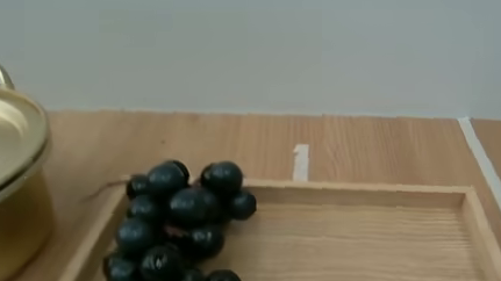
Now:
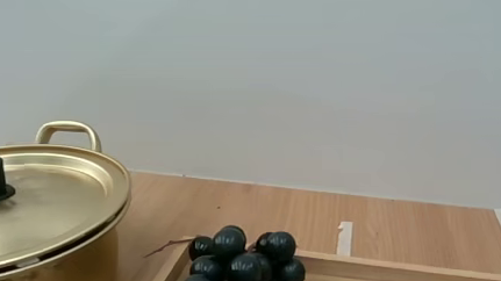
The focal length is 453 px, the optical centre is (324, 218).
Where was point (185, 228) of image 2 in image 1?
[126, 167]
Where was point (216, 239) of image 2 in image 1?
[151, 177]
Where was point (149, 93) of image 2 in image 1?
[64, 16]
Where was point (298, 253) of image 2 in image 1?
[248, 183]
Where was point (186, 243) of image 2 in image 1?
[124, 184]
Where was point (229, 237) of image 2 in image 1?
[165, 173]
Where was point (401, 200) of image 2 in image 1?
[359, 116]
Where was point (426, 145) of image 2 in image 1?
[381, 54]
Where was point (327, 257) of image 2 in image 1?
[281, 184]
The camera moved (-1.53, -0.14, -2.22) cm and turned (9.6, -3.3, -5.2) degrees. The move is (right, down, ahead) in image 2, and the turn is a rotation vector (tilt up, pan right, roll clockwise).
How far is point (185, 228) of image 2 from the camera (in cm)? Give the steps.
In image 1: (126, 167)
Lens distortion: small
With the camera's turn undone = (126, 167) rotated by (-9.6, 3.3, 5.2) degrees = (160, 227)
Parallax in x = 160 − 185 = -25 px
Pixels from centre = 160 − 324 = -164 px
Depth = (focal length × move right − pixels from centre × move ahead) ÷ parallax = (453 × (-1.53) − (-164) × (-2.22)) ÷ (-25) = (-693.09 − 364.08) ÷ (-25) = -1057.17 ÷ (-25) = 42.3 cm
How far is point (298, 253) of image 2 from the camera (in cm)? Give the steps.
In image 1: (248, 183)
Lens distortion: small
With the camera's turn undone = (248, 183) rotated by (-9.6, 3.3, 5.2) degrees = (275, 253)
Parallax in x = 275 − 298 = -23 px
Pixels from centre = 275 − 324 = -49 px
Depth = (focal length × move right − pixels from centre × move ahead) ÷ parallax = (453 × (-1.53) − (-49) × (-2.22)) ÷ (-23) = (-693.09 − 108.78) ÷ (-23) = -801.87 ÷ (-23) = 34.9 cm
